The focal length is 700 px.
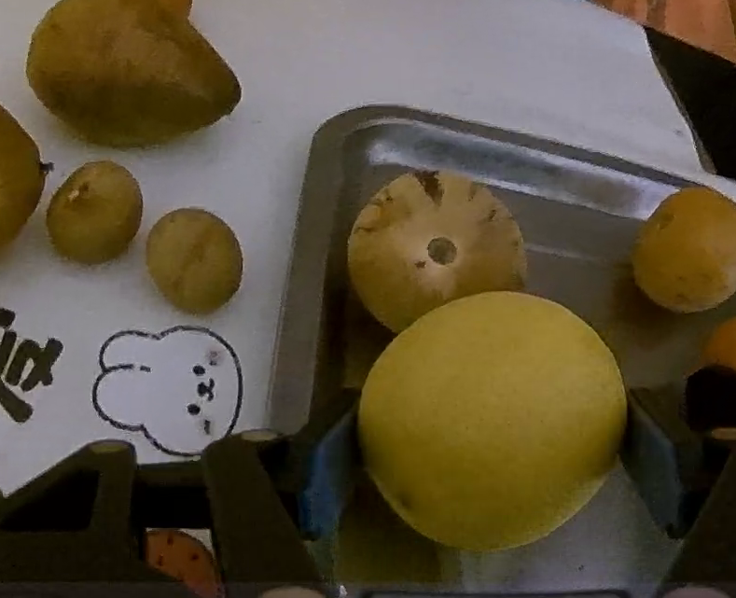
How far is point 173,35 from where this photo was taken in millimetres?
204

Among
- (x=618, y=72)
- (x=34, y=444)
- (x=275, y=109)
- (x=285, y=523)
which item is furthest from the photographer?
(x=618, y=72)

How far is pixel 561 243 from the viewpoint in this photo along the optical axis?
10.02 inches

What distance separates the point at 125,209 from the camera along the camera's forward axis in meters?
0.187

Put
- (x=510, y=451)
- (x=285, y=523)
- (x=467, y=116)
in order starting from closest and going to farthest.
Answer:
(x=285, y=523) < (x=510, y=451) < (x=467, y=116)

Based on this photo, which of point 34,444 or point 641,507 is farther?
point 641,507

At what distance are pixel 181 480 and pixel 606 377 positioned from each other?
8.2 cm

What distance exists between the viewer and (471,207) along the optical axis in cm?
18.7

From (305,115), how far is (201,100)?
0.063m

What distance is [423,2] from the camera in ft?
1.223

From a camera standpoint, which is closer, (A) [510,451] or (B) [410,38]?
(A) [510,451]

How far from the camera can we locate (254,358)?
0.189 meters

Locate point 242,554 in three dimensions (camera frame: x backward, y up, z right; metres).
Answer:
(-0.075, -0.029, -0.015)

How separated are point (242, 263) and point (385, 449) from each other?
0.083 meters

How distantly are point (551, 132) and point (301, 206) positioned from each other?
0.501 ft

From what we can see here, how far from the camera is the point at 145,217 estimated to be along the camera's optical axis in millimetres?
211

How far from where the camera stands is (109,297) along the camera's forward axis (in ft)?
0.618

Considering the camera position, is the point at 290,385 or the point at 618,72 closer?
the point at 290,385

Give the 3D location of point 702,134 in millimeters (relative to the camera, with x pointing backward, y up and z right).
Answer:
(-835, 220, 448)

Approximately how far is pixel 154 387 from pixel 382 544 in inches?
2.76

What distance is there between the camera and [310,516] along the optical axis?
10.4cm

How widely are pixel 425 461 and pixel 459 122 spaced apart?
180mm

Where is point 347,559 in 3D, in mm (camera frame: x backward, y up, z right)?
(-156, -61, -7)
